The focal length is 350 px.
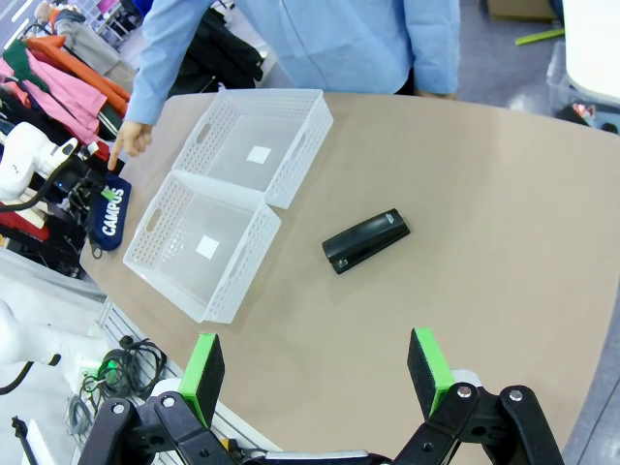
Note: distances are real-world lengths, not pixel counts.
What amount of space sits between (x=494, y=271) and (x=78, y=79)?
2.054m

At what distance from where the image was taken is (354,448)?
1.289 feet

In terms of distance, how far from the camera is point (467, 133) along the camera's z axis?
19.07 inches

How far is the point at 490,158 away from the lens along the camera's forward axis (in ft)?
1.486

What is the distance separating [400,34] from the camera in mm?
544

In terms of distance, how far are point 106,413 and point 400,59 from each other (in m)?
0.675

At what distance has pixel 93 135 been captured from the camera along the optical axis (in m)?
1.625

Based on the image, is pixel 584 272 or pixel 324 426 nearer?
pixel 584 272

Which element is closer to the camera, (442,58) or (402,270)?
(402,270)

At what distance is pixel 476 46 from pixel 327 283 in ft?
6.182

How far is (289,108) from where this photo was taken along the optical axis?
0.648 m

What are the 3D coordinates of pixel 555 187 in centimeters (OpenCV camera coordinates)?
(33.1, -7.1, 39.2)

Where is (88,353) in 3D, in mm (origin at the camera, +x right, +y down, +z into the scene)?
(-627, 320, 820)

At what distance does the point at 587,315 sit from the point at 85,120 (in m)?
2.120

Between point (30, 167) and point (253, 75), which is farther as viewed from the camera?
point (253, 75)

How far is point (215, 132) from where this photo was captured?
0.736m

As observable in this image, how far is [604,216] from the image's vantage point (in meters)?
0.344

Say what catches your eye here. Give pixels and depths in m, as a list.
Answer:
- stapler (366,240): 0.456 m
- pouch (108,213): 0.819 m
